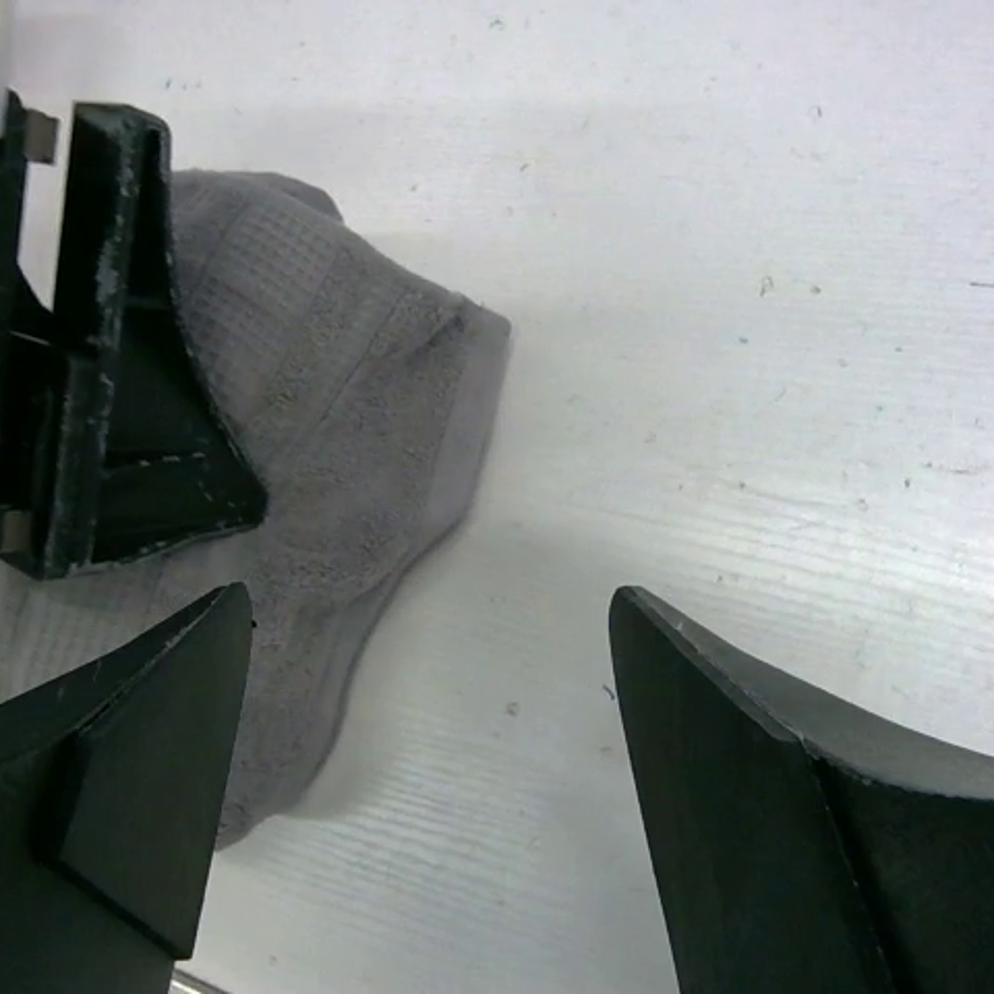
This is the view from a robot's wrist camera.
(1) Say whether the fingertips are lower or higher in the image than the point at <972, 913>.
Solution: In the image, the fingertips appear higher than the point at <972, 913>.
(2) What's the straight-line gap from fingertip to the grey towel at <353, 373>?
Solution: Straight-line range from the fingertips to the grey towel at <353, 373>: 11.3 centimeters.
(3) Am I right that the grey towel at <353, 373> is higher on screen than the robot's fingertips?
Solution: Yes.
